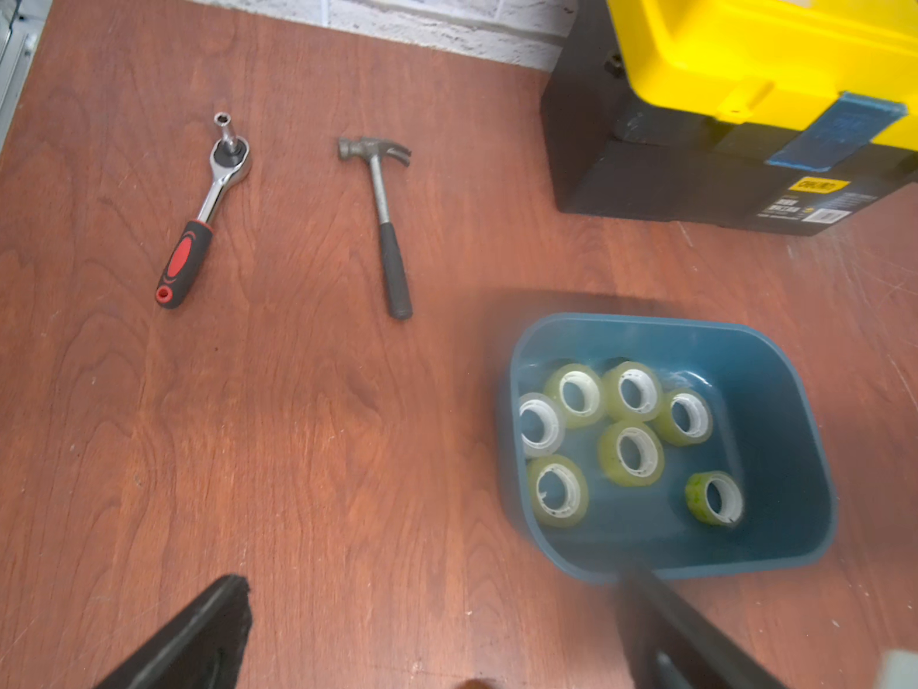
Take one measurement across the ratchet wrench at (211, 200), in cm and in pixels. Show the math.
True span ≈ 14.3 cm
Opposite edges: (176, 306), (235, 133)
Apparent span = √((235 - 176)² + (306 - 133)²) = 183 px
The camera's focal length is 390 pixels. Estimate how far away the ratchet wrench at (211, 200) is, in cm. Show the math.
Depth = focal length · true span / apparent span = 390 · 14.3 / 183 = 30.5 cm
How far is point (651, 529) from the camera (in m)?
0.318
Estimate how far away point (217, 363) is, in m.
0.290
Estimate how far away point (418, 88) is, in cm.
41.2
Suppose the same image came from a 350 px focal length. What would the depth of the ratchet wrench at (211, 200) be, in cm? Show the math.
Depth = focal length · true span / apparent span = 350 · 14.3 / 183 = 27.3 cm
